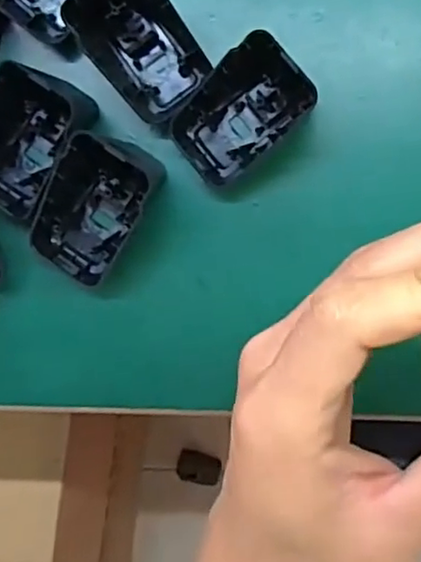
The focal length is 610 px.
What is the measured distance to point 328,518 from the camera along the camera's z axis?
0.18 meters

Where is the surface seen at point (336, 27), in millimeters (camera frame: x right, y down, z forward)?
(63, -126, 282)

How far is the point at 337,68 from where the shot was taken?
283 millimetres

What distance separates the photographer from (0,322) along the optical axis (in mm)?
328

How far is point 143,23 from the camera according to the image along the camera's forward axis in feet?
0.94

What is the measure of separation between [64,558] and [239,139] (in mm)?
537

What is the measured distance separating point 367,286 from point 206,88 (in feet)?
0.50

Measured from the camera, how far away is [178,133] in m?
0.28

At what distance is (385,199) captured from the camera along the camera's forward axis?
0.28 m

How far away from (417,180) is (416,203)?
0.01 metres

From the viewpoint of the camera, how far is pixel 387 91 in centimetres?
28.0

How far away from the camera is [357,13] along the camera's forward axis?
0.914 ft

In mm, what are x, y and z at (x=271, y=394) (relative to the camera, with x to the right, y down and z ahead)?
(17, 29, 170)

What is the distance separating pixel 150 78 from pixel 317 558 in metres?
0.22

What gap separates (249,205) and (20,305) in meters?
0.13

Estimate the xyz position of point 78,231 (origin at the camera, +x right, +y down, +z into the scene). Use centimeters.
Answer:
(-6.5, -2.7, 31.0)

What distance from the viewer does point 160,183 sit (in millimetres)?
300
